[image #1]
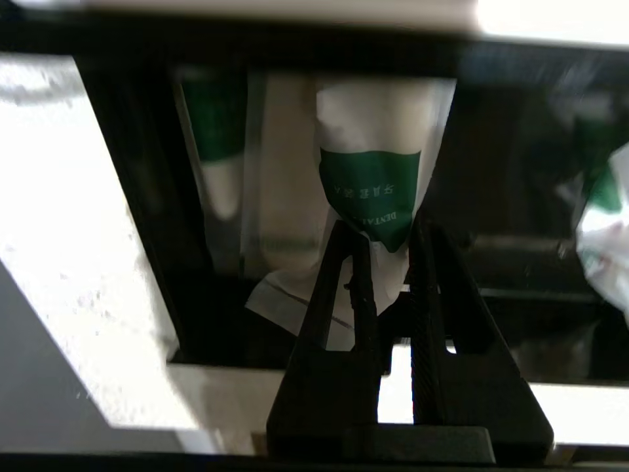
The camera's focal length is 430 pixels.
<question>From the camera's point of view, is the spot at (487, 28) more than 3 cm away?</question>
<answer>yes</answer>
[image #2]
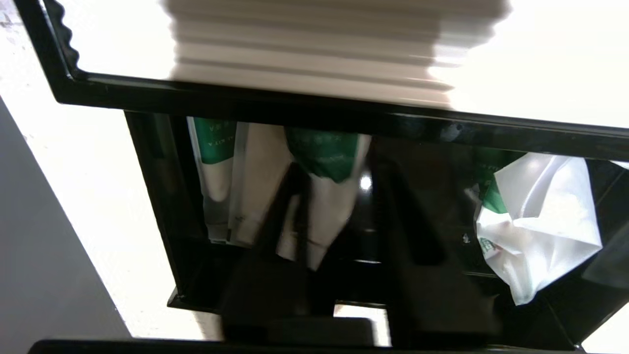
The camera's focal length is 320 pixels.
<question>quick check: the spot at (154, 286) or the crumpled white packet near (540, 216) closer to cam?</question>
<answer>crumpled white packet near (540, 216)</answer>
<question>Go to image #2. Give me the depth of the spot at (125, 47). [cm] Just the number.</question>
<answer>7.9</answer>
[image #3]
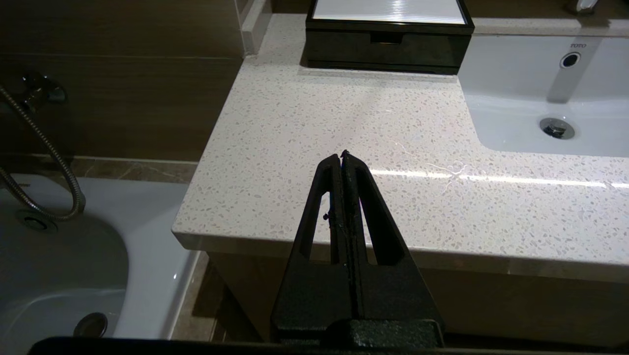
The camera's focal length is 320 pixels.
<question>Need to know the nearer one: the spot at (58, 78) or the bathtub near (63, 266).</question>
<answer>spot at (58, 78)</answer>
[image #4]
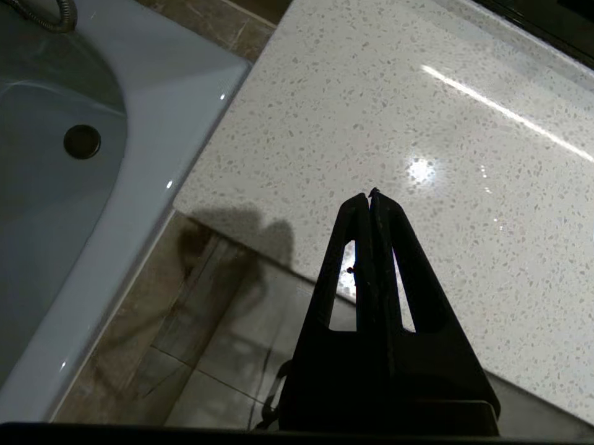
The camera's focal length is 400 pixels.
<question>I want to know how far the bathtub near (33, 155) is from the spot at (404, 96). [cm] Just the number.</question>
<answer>94.0</answer>
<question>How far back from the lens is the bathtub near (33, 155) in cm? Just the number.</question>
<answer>97.1</answer>
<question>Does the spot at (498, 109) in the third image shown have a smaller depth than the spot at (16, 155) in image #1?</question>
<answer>no</answer>
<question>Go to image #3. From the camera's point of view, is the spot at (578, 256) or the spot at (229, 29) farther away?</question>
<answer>spot at (229, 29)</answer>
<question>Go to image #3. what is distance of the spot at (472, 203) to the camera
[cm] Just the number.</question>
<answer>31.2</answer>
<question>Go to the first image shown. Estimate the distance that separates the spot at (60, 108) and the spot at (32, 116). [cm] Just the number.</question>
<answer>1.2</answer>
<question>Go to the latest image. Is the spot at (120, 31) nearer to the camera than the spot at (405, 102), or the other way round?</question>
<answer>spot at (405, 102)</answer>
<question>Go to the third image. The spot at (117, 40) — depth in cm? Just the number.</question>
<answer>48.8</answer>
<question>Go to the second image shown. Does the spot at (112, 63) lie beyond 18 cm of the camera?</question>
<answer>no</answer>
